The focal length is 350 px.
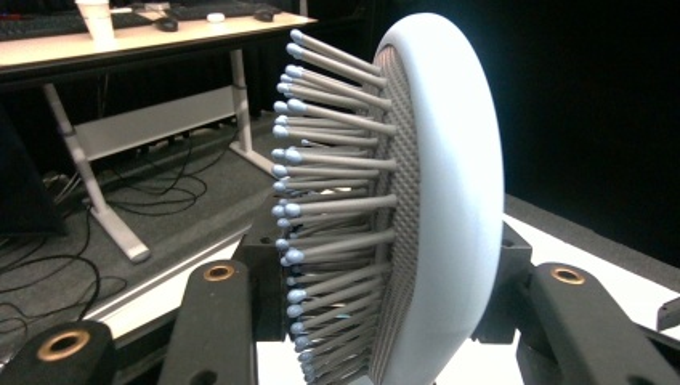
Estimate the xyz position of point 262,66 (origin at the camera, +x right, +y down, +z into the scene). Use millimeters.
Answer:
(-456, -750, 2075)

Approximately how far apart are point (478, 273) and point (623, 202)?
1397 mm

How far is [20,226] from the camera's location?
44.69 inches

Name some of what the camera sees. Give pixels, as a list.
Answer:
- grey bristles [321,209]

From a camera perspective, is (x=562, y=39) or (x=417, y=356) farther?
(x=562, y=39)

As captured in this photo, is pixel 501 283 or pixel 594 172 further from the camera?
pixel 594 172

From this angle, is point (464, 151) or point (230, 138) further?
point (230, 138)

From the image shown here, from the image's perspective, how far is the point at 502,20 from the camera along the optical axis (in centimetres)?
112.7

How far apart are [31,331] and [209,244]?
568mm

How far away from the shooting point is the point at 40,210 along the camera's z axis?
3.667 feet

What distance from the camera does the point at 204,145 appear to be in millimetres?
1949

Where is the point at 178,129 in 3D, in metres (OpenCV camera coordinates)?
(-0.725, -0.284, 1.573)

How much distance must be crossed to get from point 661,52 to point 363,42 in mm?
961

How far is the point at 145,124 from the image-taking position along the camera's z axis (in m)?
1.45

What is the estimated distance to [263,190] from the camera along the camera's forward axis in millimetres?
1656

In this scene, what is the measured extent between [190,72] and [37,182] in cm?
77.8

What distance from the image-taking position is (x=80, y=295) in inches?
44.98

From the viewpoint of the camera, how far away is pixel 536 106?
116.7 cm
